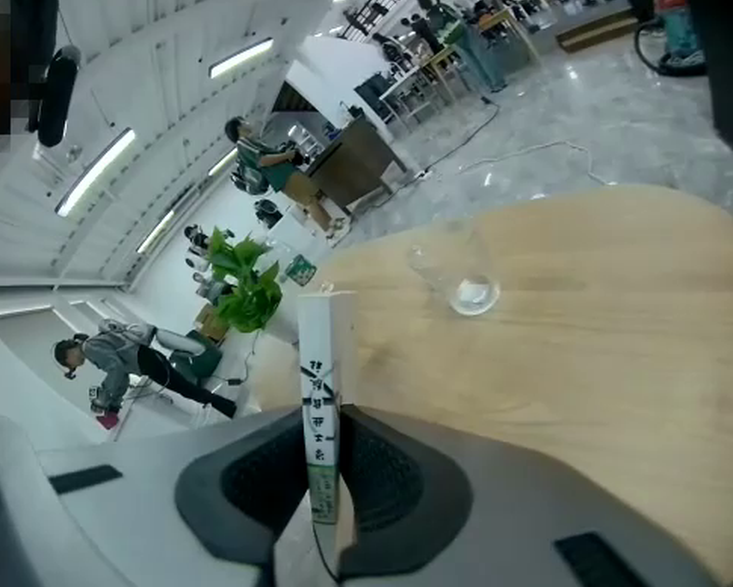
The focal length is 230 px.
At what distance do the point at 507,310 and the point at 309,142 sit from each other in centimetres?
652.8

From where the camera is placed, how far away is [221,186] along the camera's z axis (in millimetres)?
4526

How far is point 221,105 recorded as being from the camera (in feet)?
9.767

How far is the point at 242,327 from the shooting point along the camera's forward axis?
18.74 inches

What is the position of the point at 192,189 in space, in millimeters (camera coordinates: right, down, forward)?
(-3995, -2479, 4160)

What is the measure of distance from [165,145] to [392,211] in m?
3.678

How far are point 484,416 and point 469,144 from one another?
2.130 m

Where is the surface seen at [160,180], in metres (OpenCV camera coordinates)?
(-3.867, -2.220, 3.077)

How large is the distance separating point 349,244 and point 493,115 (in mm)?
1820

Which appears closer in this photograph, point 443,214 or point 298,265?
point 298,265

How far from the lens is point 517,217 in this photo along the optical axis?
30.3 cm

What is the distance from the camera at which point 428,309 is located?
0.325 meters

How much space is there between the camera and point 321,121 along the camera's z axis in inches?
203.78

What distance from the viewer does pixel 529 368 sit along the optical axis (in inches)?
7.46

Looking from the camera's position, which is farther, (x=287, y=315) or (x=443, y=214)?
(x=443, y=214)

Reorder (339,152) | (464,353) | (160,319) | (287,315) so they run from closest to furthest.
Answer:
(464,353), (287,315), (339,152), (160,319)

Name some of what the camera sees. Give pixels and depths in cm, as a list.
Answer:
- book (322, 395): 7.6 cm

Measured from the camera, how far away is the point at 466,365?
0.237 m
